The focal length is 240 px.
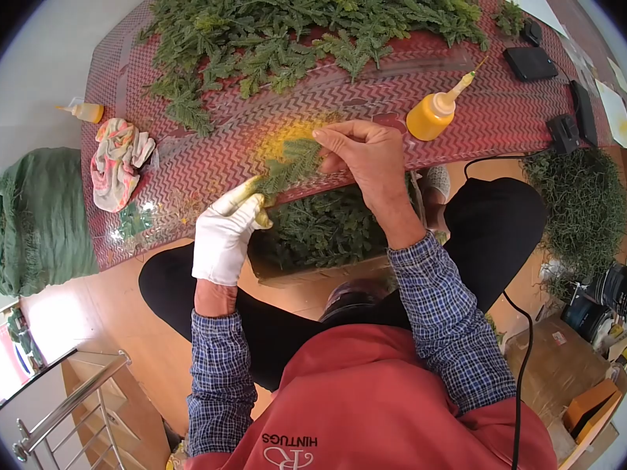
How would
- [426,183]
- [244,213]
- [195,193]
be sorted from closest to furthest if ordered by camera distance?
[244,213] < [195,193] < [426,183]

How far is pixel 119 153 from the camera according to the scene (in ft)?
1.203

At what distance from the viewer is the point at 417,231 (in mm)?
240

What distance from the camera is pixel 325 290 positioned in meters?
0.802

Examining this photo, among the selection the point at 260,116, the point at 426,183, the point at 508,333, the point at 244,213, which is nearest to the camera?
the point at 244,213

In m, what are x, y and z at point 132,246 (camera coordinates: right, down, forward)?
(-0.428, 0.020, 0.450)

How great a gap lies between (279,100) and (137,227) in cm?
40.4

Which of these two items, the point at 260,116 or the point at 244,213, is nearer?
the point at 244,213

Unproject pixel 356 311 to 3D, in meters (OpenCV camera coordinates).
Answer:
(0.097, 0.172, 0.518)

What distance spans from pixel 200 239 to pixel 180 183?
210 millimetres

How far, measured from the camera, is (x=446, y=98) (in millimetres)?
210

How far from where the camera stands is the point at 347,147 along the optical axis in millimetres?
237

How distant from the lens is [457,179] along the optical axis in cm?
65.4

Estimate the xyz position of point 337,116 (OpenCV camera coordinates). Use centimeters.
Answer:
(3.7, -18.5, 34.0)

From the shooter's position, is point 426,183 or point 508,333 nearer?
point 426,183

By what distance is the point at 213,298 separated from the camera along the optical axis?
26.8 centimetres

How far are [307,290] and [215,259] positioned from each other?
1.971 ft

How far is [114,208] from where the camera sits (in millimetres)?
444

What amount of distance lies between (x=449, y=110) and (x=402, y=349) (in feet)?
1.084

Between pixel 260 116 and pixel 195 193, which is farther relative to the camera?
pixel 195 193

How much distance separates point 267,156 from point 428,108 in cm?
24.9

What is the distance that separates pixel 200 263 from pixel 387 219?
0.216m

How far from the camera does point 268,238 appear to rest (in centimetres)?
59.4
